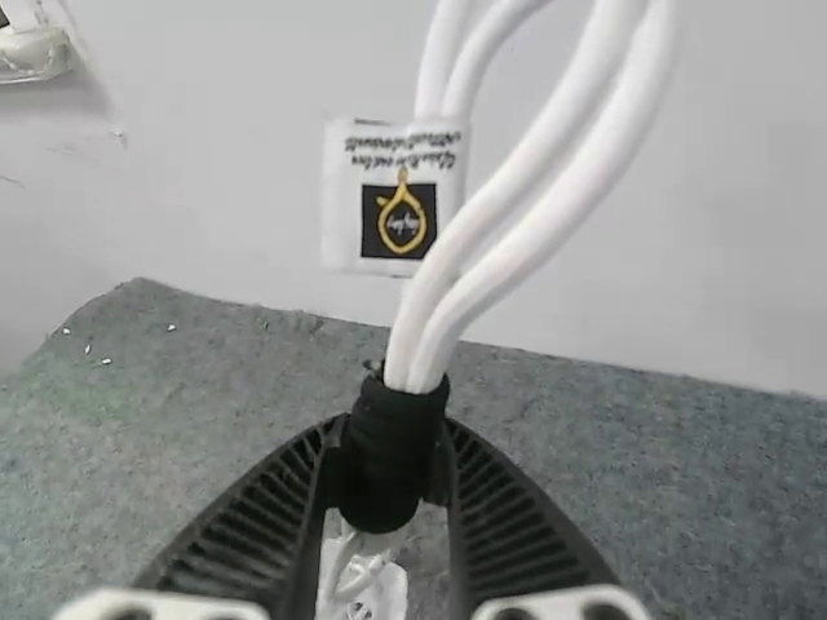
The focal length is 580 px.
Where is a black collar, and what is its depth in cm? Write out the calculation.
Location: (384, 472)
Endpoints: (342, 439), (431, 460)
Size in pixels = sqrt((431 - 342)^2 + (460 - 439)^2) = 91 px
Real size ≈ 1.9 cm
Distance = focal length * real size / size in pixels = 580 * 1.9 / 91 = 12.1 cm
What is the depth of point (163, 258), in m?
0.638
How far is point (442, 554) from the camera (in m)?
0.368
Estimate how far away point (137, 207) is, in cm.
59.2
